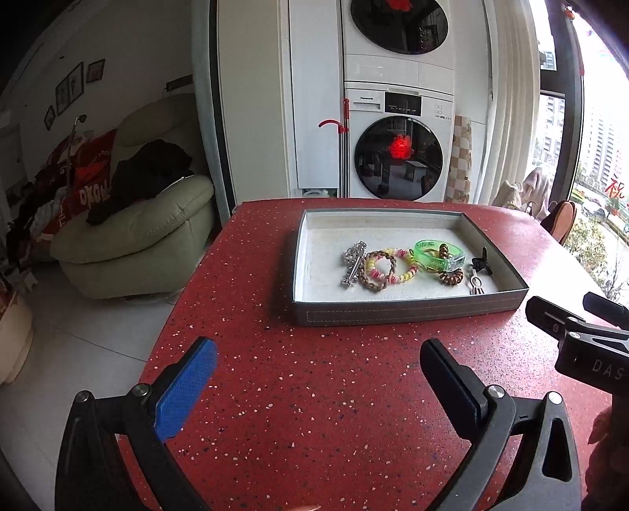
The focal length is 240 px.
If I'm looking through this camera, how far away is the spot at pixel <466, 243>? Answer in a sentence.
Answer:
That's 35.9 centimeters.
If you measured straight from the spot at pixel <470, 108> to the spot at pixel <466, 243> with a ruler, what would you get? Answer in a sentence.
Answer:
I get 133.9 centimeters.
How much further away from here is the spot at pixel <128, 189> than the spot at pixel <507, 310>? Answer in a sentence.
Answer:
The spot at pixel <128, 189> is 59.0 centimeters farther back.
